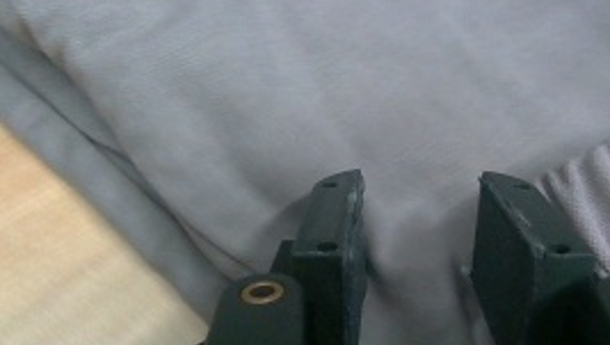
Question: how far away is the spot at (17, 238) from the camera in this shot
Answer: 0.12m

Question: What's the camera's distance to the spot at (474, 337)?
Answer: 0.09m

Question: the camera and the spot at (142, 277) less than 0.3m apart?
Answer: yes

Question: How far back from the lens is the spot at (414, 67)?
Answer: 0.14m

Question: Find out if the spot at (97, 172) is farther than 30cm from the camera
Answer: no

